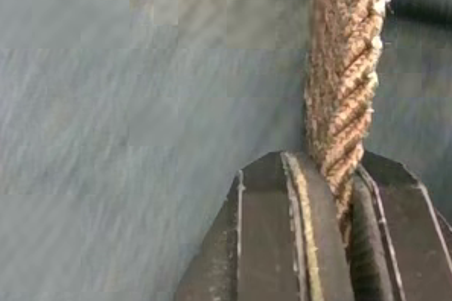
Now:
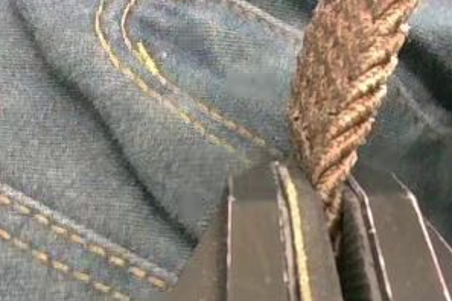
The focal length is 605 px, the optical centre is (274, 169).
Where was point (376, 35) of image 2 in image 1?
moved
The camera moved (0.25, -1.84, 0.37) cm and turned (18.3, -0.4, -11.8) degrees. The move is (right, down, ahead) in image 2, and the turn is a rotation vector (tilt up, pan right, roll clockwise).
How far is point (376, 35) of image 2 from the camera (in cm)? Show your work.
Match in image 1: it moved, so can't triangulate
Estimated depth ~ 8.1 cm
